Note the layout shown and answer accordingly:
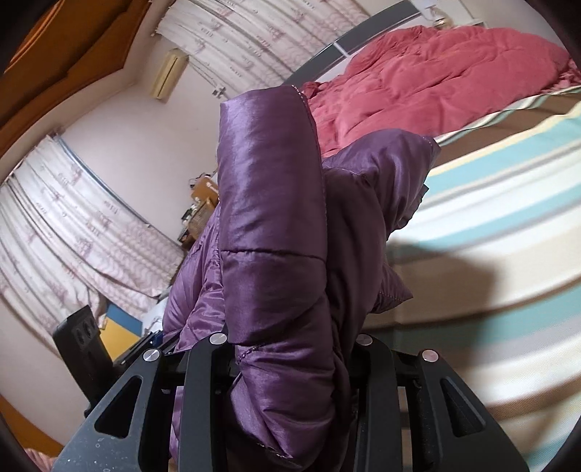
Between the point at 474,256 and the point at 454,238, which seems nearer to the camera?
the point at 474,256

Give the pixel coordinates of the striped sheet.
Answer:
(490, 225)

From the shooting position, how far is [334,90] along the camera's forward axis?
1.299m

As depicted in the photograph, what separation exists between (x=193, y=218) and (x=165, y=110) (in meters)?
1.924

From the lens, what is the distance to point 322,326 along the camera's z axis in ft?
0.211

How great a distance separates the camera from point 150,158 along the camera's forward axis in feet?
6.770

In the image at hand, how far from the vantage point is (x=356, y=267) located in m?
0.082

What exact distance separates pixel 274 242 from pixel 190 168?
280.5 cm

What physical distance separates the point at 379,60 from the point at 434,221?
1.547m

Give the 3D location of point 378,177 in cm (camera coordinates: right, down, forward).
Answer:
(4.2, -3.1, 9.8)

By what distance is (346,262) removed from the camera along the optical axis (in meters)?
0.080

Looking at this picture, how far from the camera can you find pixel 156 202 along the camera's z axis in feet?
6.609

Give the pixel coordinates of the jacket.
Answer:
[276,225]

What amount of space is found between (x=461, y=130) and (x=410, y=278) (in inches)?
10.20

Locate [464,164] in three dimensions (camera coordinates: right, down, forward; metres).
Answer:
(0.222, -0.100, 0.210)

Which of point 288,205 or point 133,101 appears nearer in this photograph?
point 288,205

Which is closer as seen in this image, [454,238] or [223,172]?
[223,172]

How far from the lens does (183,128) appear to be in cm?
246.8

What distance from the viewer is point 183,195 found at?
89.93 inches
